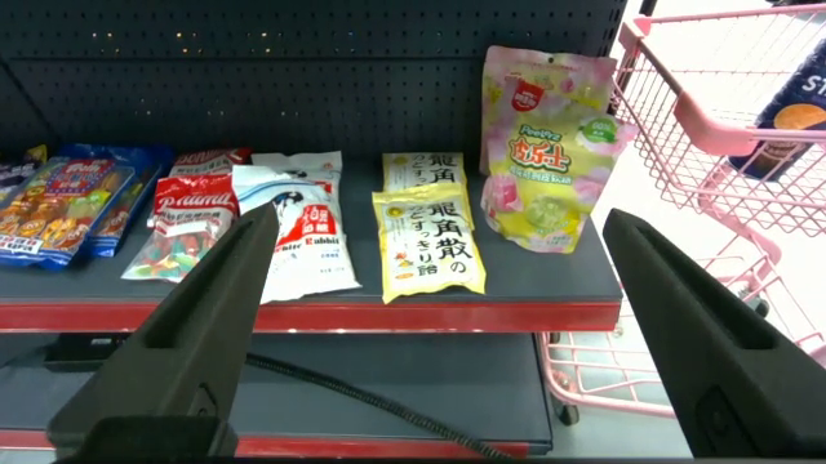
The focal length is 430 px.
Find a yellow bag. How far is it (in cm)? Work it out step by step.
Position in the image: (431, 259)
Opposite edges: (380, 247), (473, 237)
Span in the image = sqrt((473 - 380)^2 + (247 - 237)^2) = 94 px
Actual span ≈ 12.1 cm
Depth = focal length * actual span / span in the image = 430 * 12.1 / 94 = 55.4 cm
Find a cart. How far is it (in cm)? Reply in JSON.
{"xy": [692, 123], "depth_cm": 42.3}
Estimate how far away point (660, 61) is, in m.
0.491
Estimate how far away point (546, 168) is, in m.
0.501
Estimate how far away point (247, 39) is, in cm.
57.7
